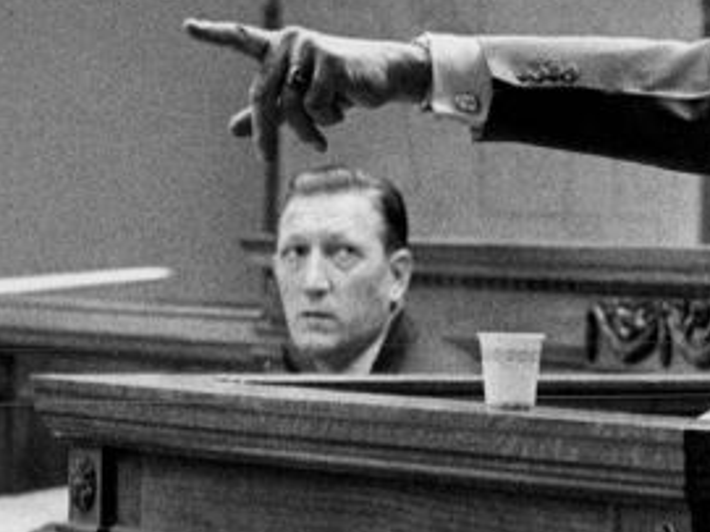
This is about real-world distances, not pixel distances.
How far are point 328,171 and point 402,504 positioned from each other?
8.09ft

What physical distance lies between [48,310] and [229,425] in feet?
15.3

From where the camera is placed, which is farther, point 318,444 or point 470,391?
point 470,391

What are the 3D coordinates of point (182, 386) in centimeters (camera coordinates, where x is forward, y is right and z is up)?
(274, -15, -11)

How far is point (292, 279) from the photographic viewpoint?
4.77m

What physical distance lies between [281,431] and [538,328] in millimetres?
3616

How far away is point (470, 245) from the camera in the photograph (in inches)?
252

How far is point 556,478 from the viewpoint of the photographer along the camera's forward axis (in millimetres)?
2327

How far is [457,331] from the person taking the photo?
6.39m

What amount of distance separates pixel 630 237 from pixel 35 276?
6.36ft

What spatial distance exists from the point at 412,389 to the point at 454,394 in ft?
0.14

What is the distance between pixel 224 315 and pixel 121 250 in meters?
2.58

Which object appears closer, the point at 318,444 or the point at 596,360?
the point at 318,444

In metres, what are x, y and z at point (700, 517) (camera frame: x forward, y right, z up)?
(2.23, 0.25, -0.18)

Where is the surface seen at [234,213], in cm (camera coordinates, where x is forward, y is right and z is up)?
(960, -37, 16)

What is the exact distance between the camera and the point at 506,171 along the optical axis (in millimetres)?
8245

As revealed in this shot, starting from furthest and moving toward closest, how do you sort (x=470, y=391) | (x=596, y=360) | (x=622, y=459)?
(x=596, y=360), (x=470, y=391), (x=622, y=459)

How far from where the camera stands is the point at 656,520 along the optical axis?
7.43 feet

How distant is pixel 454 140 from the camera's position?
27.6 ft

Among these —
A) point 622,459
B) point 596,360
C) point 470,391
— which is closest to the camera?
point 622,459

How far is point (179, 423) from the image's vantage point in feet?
8.83

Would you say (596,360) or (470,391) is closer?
(470,391)

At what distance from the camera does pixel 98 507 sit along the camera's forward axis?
2819mm
